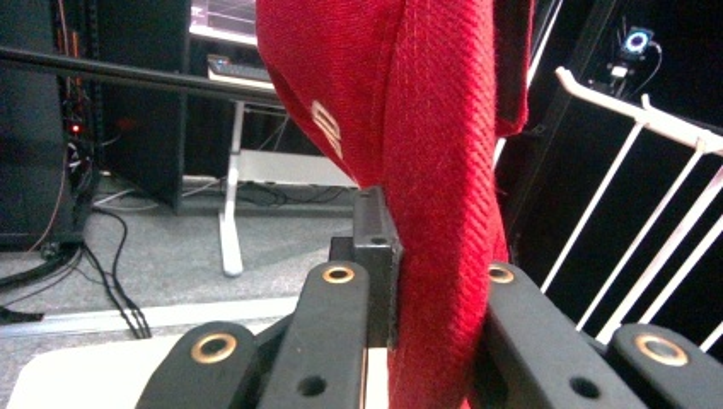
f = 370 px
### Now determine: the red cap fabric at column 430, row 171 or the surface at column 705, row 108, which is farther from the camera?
surface at column 705, row 108

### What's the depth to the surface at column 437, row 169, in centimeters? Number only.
7.2

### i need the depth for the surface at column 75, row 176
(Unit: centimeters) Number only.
133.2

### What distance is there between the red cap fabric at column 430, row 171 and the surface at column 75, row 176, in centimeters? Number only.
164.0

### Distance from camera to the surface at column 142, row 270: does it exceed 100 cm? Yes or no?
Yes

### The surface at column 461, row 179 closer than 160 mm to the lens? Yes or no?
Yes

